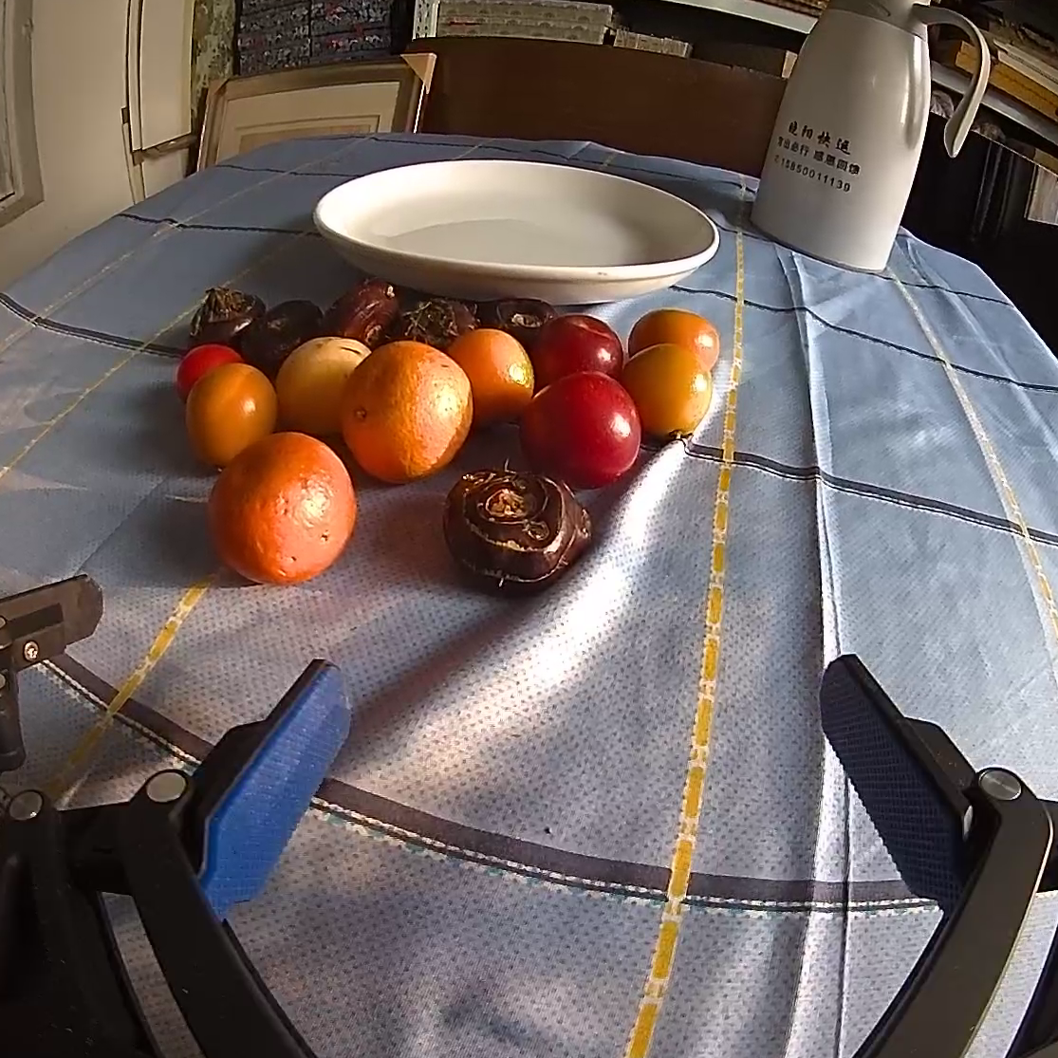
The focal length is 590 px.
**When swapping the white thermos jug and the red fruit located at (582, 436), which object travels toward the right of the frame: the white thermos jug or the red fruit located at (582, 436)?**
The red fruit

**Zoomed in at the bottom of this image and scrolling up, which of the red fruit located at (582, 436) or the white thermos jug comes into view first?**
The red fruit

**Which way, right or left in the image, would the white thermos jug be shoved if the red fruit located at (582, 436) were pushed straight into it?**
Right

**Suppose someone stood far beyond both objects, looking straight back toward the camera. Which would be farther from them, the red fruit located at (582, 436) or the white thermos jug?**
The red fruit

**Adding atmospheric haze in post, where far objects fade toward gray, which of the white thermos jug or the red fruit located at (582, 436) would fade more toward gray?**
The white thermos jug

